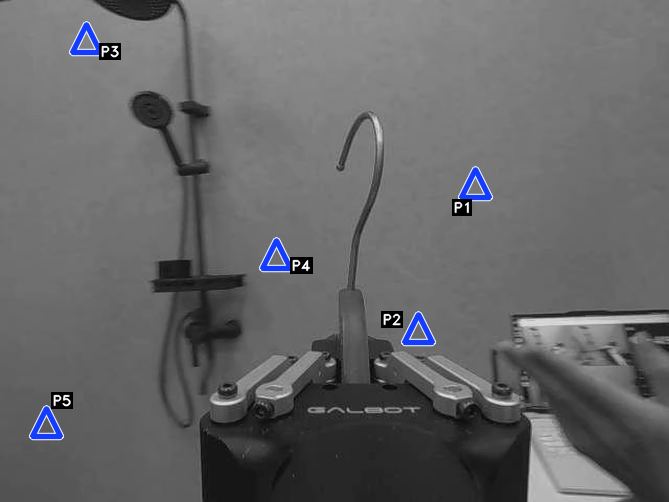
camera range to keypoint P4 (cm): 131
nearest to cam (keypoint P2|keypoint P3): keypoint P2
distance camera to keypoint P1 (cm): 116
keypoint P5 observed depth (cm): 154
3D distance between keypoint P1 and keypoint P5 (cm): 175
